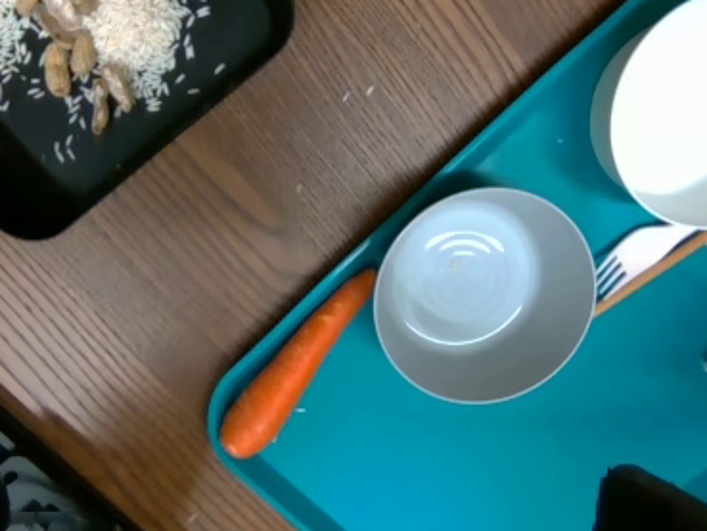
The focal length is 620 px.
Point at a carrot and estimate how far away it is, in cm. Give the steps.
Pixel: (255, 418)
Edge pixels: (231, 453), (358, 275)
Span in the image = √((358 - 231)² + (453 - 275)²) = 219 px
True span ≈ 12.7 cm
Depth = focal length × true span / span in the image = 620 × 12.7 / 219 = 36.0 cm
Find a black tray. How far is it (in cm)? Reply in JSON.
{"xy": [35, 190], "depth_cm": 34.3}
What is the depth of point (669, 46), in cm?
33.4
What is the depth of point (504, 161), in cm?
35.6
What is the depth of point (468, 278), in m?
0.371
